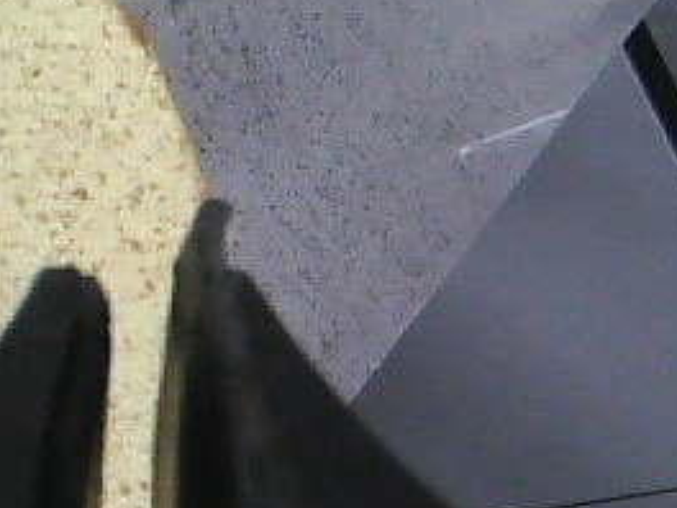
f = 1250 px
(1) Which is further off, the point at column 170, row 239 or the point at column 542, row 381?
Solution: point at column 542, row 381
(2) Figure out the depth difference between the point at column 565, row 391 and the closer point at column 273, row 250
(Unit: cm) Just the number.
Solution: 66.7
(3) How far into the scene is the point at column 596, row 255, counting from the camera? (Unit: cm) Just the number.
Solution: 101.2
